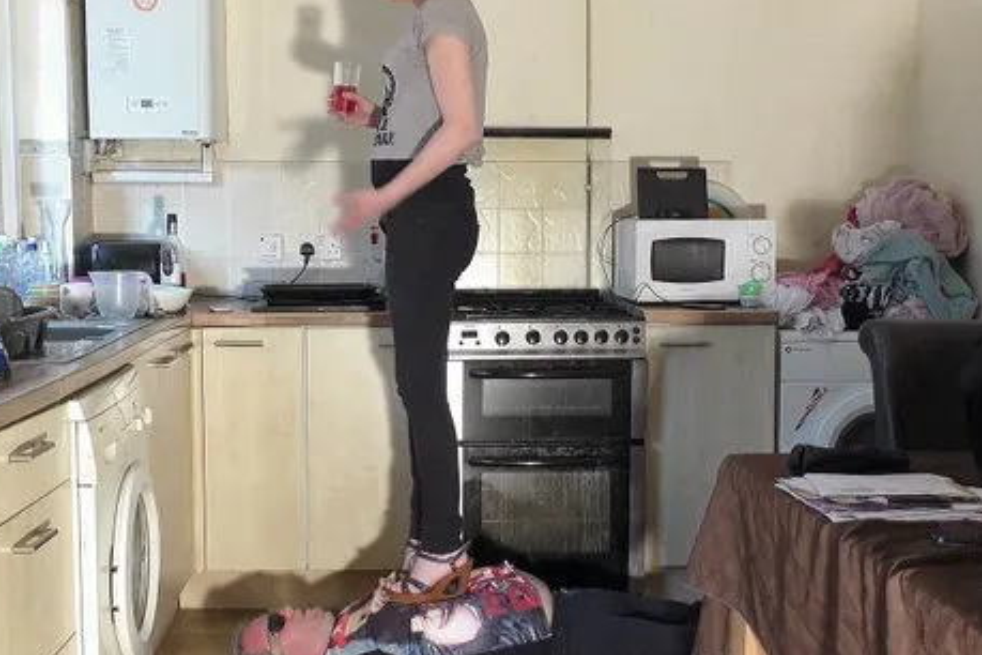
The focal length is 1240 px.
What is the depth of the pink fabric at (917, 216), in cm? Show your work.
Edges: (851, 200), (969, 241)
Physical size: about 40.6 cm
Apparent size = sqrt((969 - 851)^2 + (241 - 200)^2) = 125 px
Distance = focal length * physical size / apparent size = 1240 * 40.6 / 125 = 402.8 cm
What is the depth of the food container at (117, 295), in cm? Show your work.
Edges: (92, 295), (151, 295)
Physical size: about 15.8 cm
Apparent size = 151 - 92 = 59 px
Distance = focal length * physical size / apparent size = 1240 * 15.8 / 59 = 332.1 cm
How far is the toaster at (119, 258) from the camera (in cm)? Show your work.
Edges: (74, 253), (164, 261)
Physical size: about 28.6 cm
Apparent size = sqrt((164 - 74)^2 + (261 - 253)^2) = 90 px
Distance = focal length * physical size / apparent size = 1240 * 28.6 / 90 = 394.0 cm
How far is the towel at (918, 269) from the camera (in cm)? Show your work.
Edges: (884, 236), (971, 319)
Physical size: about 37.7 cm
Apparent size = sqrt((971 - 884)^2 + (319 - 236)^2) = 120 px
Distance = focal length * physical size / apparent size = 1240 * 37.7 / 120 = 389.6 cm
